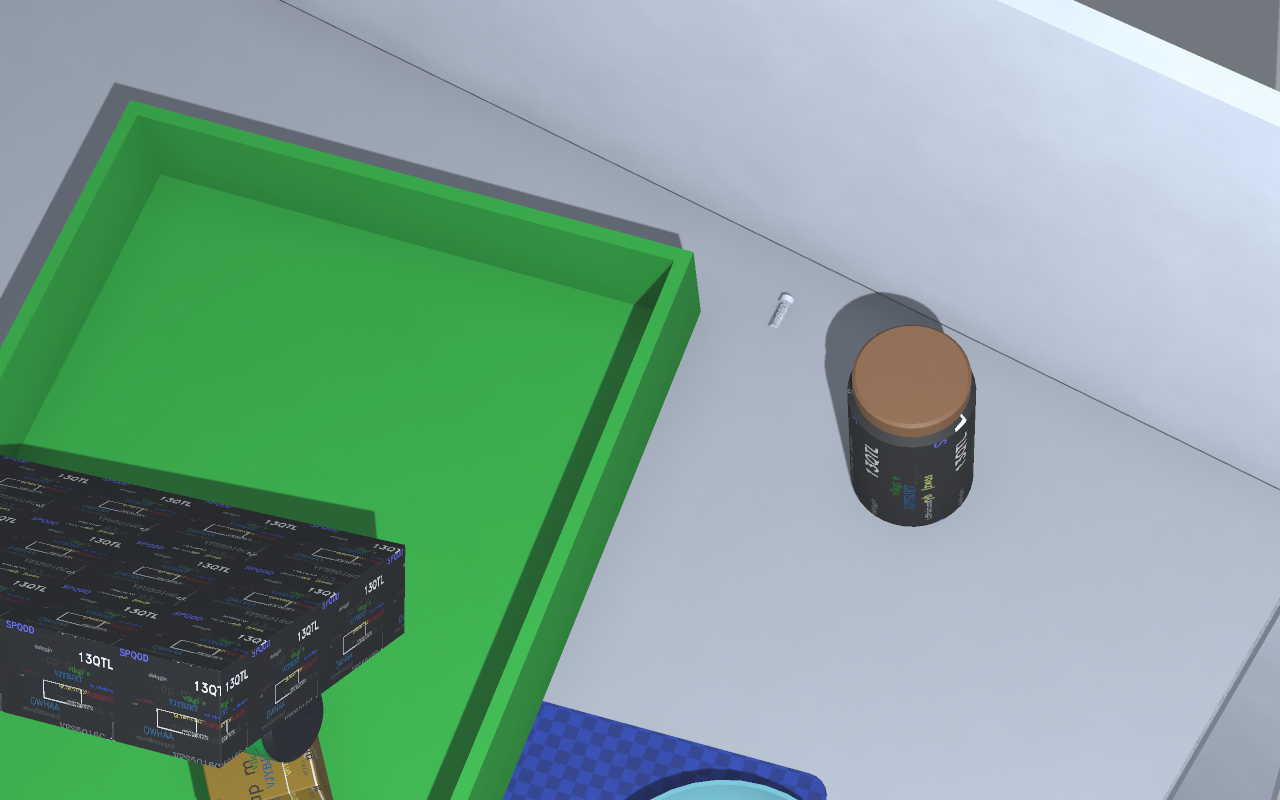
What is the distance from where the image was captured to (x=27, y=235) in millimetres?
2084

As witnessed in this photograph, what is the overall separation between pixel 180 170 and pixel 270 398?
7.38 inches

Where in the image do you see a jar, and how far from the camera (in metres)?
(911, 425), 1.810 metres

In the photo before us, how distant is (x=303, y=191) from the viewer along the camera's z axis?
204.2cm

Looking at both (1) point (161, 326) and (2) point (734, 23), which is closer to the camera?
(2) point (734, 23)

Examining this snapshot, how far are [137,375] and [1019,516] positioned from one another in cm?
58.6

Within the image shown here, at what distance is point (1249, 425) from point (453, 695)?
1.698 feet

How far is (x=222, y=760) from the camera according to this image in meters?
1.638

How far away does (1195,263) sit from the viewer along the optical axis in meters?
1.762

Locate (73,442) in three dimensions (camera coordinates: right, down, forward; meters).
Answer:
(-0.371, 0.028, 1.998)

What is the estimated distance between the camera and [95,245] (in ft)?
6.643

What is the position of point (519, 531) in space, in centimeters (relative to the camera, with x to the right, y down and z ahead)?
(-7.7, 8.4, 194.0)

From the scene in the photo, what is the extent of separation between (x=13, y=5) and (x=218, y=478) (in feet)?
1.403

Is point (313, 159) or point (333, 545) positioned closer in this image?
point (333, 545)

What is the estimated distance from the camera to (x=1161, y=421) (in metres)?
1.935

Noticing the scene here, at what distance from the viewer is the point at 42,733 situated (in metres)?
1.898

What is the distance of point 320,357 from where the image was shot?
2014 mm
